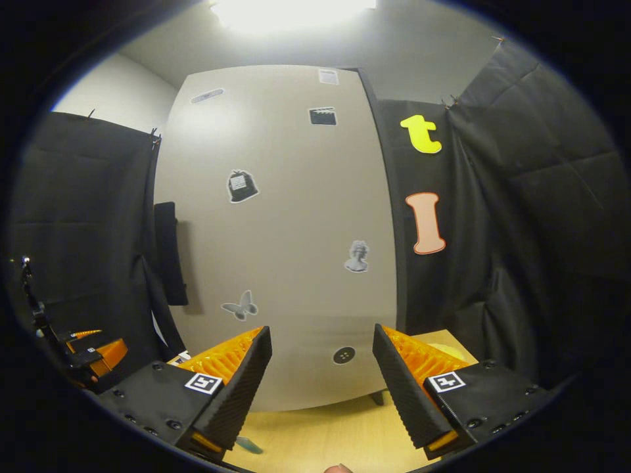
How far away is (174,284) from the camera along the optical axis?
21.9cm

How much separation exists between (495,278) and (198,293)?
1112mm

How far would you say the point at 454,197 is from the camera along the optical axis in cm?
83.9

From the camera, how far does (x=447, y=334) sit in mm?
666

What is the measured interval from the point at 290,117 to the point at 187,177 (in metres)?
0.18

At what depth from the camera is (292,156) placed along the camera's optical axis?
274 mm

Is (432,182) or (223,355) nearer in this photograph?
(223,355)

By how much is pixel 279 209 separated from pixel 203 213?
100 millimetres

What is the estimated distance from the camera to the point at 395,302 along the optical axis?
0.32 metres

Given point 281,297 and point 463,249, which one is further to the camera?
point 463,249

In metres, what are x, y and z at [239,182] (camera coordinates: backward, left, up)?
(-0.250, 0.099, 0.080)

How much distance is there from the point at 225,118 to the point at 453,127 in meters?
1.25

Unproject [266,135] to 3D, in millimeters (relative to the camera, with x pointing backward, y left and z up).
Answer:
(-260, 70, 163)

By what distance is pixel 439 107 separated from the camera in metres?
0.91

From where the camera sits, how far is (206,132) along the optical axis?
9.09 inches

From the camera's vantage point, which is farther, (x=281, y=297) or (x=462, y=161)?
(x=462, y=161)

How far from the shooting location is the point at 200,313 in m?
0.23
